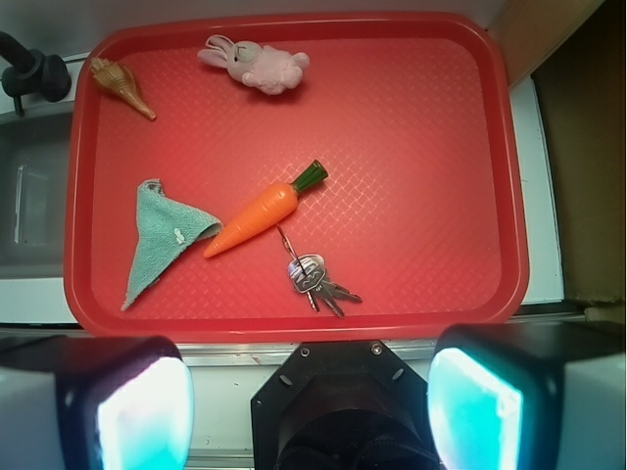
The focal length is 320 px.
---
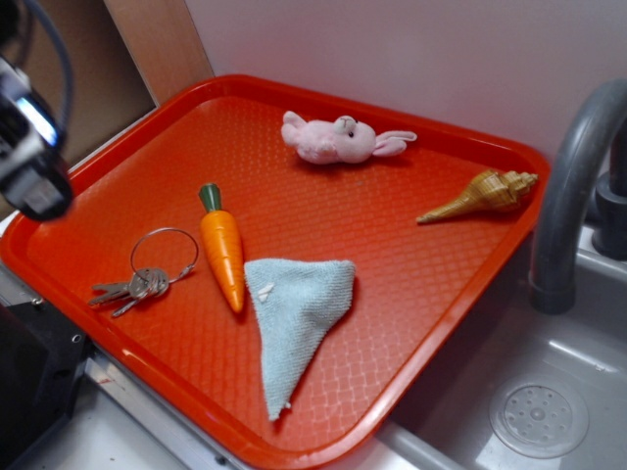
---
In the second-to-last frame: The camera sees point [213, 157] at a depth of 31 cm.
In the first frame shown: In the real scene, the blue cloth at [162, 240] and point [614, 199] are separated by 38 cm, point to point.
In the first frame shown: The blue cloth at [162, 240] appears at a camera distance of 28 cm.
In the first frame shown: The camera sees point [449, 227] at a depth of 29 cm.
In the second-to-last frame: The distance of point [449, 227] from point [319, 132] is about 15 cm.
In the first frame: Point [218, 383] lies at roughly 30 cm from the camera.
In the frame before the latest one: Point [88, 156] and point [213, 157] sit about 12 cm from each other.
